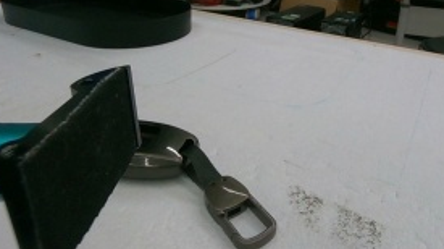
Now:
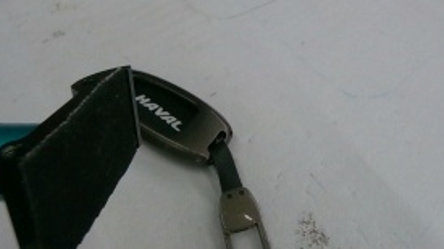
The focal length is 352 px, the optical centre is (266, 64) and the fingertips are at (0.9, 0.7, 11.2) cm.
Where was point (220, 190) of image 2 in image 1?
[200, 191]
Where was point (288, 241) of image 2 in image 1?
[285, 211]
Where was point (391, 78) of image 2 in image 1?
[324, 91]
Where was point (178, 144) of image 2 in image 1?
[148, 156]
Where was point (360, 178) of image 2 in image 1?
[330, 153]
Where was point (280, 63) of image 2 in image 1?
[224, 101]
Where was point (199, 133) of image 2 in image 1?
[166, 144]
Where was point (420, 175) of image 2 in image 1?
[378, 139]
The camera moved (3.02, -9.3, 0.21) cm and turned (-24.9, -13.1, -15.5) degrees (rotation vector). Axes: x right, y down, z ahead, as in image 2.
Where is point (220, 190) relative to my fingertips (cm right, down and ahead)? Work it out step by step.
In image 1: (200, 191)
Lens distortion: small
Corrected for the turn = (200, 191) rotated by (24.9, 13.1, 15.5) degrees = (274, 23)
Shift in y = 23 - 190 = -167 px
Pixels from centre = 23 - 64 = -41 px
Depth = (focal length * move down - pixels from centre * move ahead) / shift = (352 * (-9.3) - (-41) * 0.21) / (-167) = (-3273.6 - (-8.61)) / (-167) = -3264.99 / (-167) = 19.6 cm
Right of the camera = (x - centre x) * depth / focal length = (220 - 266) * 19.6 / 352 = -2.6 cm
Down from the camera = (y - centre y) * depth / focal length = (190 - 64) * 19.6 / 352 = 7.0 cm
Offset = (right, down, depth) - fingertips = (-2.6, 7.0, 19.6) - (0.9, 0.7, 11.2) = (-3.5, 6.3, 8.4) cm
Between the fingers? no
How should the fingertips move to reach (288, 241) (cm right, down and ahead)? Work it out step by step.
In image 1: (285, 211)
Lens distortion: small
Corrected for the turn = (285, 211) rotated by (24.9, 13.1, 15.5) degrees = (345, 64)
Shift in y = 64 - 241 = -177 px
Pixels from centre = 64 - 64 = 0 px
Depth = (focal length * move down - pixels from centre * move ahead) / shift = (352 * (-9.3) - 0 * 0.21) / (-177) = (-3273.6 - 0) / (-177) = -3273.6 / (-177) = 18.5 cm
Right of the camera = (x - centre x) * depth / focal length = (288 - 266) * 18.5 / 352 = 1.2 cm
Down from the camera = (y - centre y) * depth / focal length = (241 - 64) * 18.5 / 352 = 9.3 cm
Offset = (right, down, depth) - fingertips = (1.2, 9.3, 18.5) - (0.9, 0.7, 11.2) = (0.3, 8.6, 7.3) cm
Between the fingers? no
